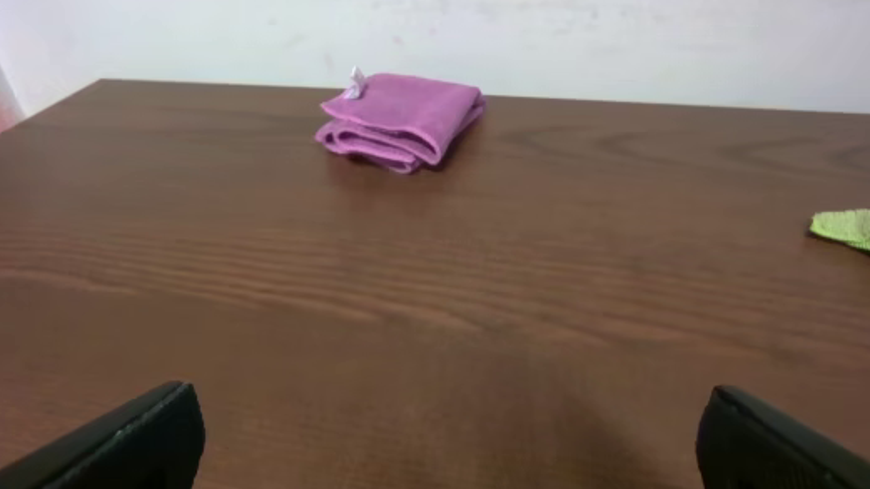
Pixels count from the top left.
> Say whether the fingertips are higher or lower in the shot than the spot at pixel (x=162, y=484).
Higher
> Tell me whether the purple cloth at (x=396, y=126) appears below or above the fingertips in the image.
Above
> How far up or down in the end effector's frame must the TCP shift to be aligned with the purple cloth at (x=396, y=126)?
0.057 m down
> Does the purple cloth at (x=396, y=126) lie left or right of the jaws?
Left
